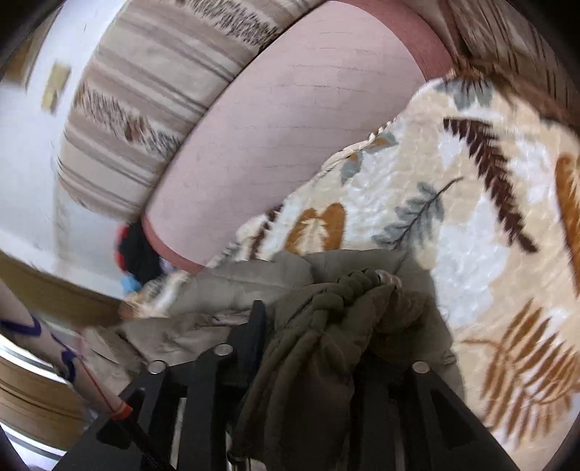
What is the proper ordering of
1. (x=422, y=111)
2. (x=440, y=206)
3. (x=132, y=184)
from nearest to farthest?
(x=440, y=206) < (x=422, y=111) < (x=132, y=184)

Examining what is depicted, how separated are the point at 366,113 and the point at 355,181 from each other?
0.12 metres

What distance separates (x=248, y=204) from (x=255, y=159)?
0.09m

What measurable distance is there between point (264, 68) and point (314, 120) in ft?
0.40

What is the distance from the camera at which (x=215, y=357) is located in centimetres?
7.2

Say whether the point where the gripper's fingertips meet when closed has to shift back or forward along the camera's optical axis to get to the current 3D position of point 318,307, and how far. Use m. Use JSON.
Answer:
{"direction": "back", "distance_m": 0.040}

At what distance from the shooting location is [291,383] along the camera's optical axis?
0.06 meters

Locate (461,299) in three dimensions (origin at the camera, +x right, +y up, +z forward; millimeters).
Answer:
(163, -46, 157)

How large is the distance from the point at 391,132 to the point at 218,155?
281mm

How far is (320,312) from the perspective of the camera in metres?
0.09

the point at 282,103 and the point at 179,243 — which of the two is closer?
the point at 282,103

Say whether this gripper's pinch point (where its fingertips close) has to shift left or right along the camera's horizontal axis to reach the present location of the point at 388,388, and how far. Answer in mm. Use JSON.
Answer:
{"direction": "right", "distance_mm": 35}

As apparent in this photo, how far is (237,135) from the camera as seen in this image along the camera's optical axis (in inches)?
12.45

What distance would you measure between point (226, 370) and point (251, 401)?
0.02 metres

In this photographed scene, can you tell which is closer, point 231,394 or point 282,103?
point 231,394

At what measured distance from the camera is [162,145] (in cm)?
34.5

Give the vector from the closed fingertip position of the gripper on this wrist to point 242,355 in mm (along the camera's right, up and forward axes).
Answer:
(-18, -4, -52)

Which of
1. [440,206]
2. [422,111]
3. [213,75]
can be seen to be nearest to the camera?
[440,206]

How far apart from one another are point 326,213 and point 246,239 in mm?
188

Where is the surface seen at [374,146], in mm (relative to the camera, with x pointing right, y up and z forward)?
(133, 157, 294)

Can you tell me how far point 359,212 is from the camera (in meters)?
0.27

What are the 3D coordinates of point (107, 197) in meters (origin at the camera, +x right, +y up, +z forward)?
(-0.421, 0.123, 0.387)

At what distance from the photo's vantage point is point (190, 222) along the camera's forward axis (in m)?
0.42

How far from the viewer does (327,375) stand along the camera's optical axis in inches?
2.67

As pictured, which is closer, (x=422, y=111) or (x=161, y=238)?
(x=422, y=111)

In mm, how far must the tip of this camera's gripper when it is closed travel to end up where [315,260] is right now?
60

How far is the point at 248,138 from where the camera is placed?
0.32 m
